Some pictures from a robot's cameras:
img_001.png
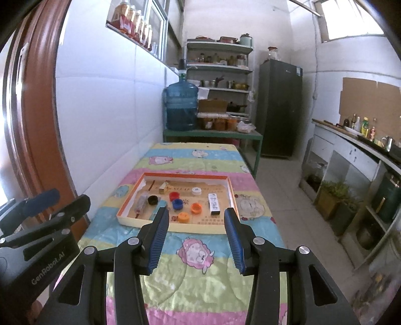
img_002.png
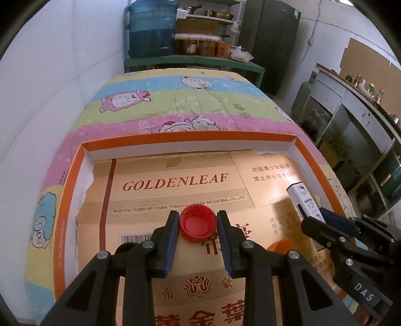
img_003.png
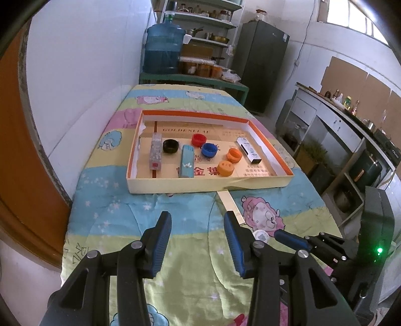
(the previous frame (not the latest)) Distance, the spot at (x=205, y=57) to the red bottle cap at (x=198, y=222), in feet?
Roughly 2.8 ft.

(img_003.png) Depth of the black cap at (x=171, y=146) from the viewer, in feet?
Somewhere near 0.9 ft.

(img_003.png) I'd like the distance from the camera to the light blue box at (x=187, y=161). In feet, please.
That's 0.8 ft.

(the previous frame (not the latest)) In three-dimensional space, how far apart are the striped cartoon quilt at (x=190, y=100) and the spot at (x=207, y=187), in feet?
~0.7 ft

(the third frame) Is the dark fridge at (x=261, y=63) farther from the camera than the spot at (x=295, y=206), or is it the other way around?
The dark fridge at (x=261, y=63) is the farther one.

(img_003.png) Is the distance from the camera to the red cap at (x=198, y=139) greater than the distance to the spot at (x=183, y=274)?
yep

